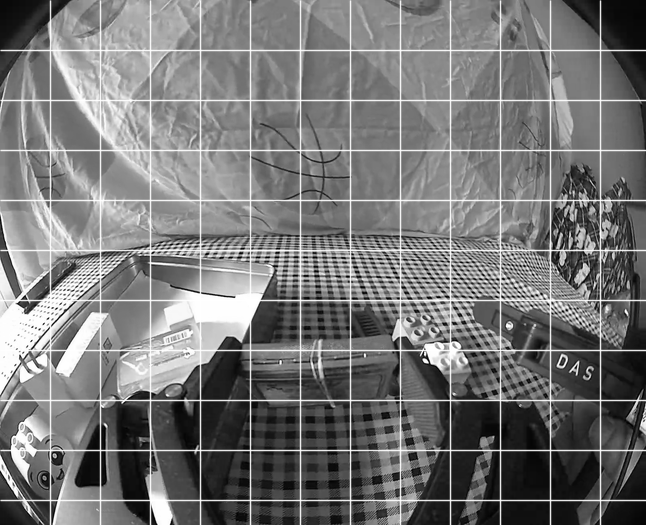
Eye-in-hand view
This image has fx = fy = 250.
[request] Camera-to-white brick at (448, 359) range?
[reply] Close to 0.153 m.
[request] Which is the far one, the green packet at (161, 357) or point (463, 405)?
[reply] The green packet at (161, 357) is further away.
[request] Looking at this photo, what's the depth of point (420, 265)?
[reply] Roughly 0.355 m.
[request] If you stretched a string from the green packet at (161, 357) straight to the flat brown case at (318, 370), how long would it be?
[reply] Best guess: 0.127 m.
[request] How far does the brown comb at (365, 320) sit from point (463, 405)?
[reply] Best guess: 0.169 m.
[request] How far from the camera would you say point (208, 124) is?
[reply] Point (208, 124) sits about 0.278 m away.
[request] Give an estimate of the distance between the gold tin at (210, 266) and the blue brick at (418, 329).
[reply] Roughly 0.210 m.
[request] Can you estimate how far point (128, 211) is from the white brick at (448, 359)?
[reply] 0.489 m
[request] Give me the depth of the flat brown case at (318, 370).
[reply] I'd estimate 0.100 m.
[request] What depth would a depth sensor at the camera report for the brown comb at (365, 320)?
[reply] 0.231 m or so.
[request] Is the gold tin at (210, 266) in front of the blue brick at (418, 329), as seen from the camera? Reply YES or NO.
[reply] NO
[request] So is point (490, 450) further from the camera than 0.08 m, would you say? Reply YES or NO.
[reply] YES
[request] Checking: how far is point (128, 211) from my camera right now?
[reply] I'd say 0.329 m.
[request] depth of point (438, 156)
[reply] Its depth is about 0.354 m.
